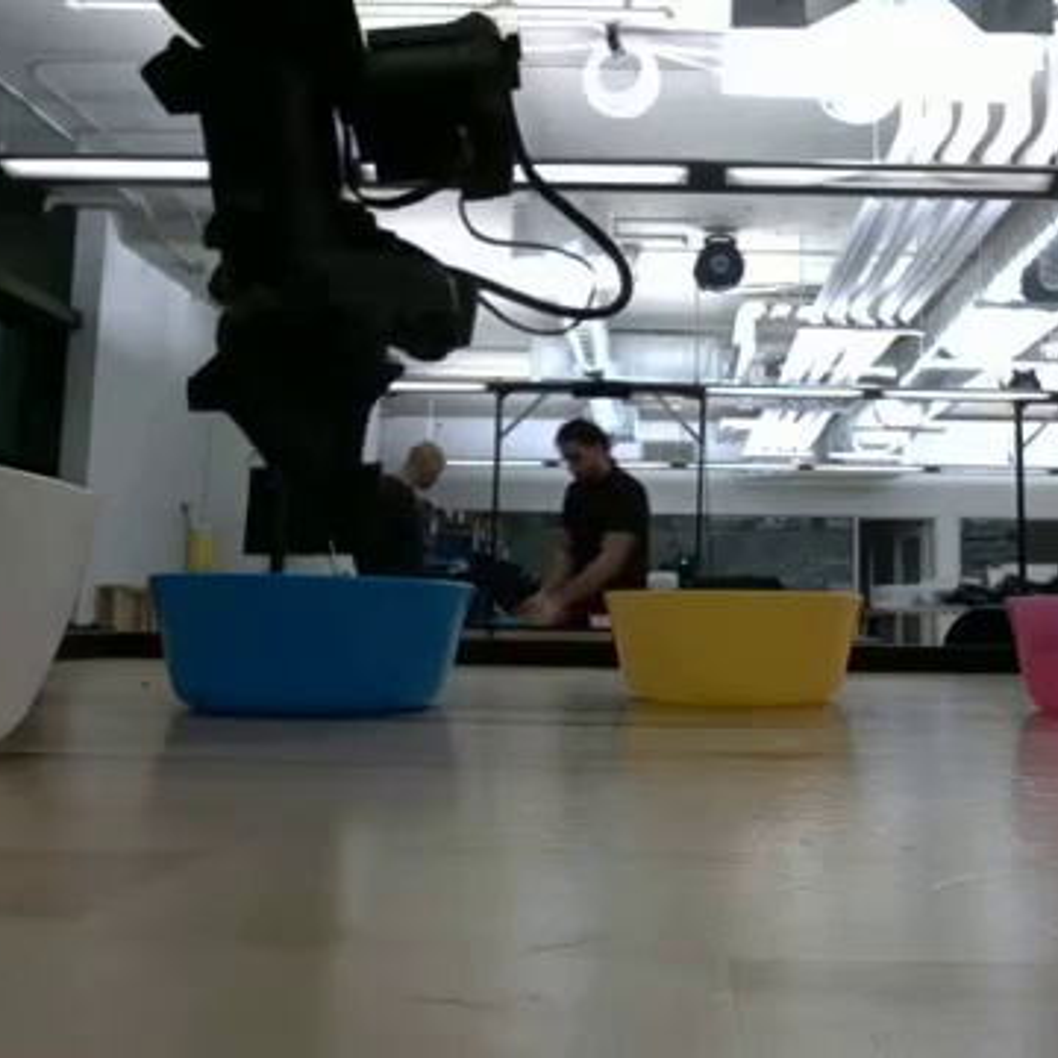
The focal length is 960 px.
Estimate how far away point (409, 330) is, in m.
0.47
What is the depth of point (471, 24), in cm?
43.6
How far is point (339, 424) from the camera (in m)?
0.41
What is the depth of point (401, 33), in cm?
43.1
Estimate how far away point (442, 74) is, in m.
0.41
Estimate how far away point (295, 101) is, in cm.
40.7
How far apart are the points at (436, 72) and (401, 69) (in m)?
0.01
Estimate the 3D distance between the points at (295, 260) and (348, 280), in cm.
7.4
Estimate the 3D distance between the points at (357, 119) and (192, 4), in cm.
8.4
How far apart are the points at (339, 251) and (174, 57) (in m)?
0.15
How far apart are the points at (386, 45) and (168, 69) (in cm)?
9.1
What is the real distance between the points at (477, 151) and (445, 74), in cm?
3.3
